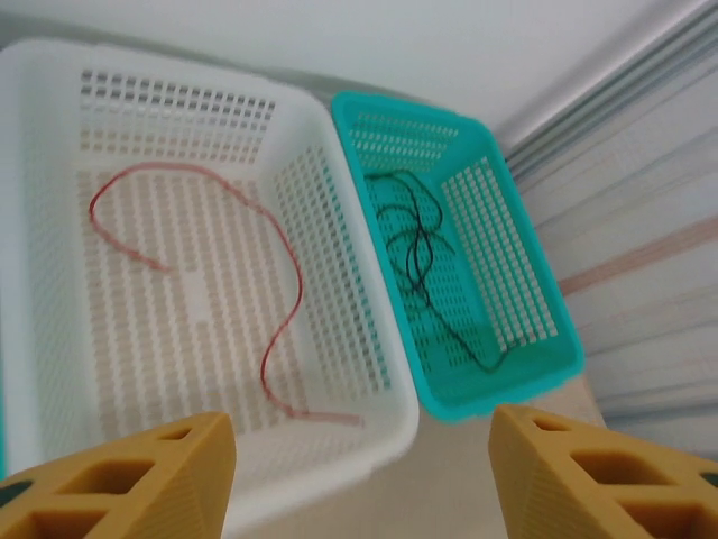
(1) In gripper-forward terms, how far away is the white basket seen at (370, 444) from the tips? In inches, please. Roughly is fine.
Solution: approx. 7 inches
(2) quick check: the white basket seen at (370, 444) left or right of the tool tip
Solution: right
